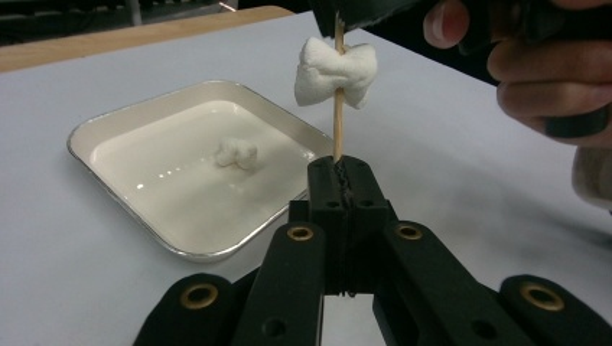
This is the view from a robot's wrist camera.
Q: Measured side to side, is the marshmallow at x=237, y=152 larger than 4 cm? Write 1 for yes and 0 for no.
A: 0
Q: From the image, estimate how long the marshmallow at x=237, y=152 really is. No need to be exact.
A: I'd put the marshmallow at x=237, y=152 at 3 cm.
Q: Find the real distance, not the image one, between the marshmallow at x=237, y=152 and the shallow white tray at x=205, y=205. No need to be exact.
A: Best guess: 5 cm.
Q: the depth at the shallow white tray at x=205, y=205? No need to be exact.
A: Depth: 21 cm.
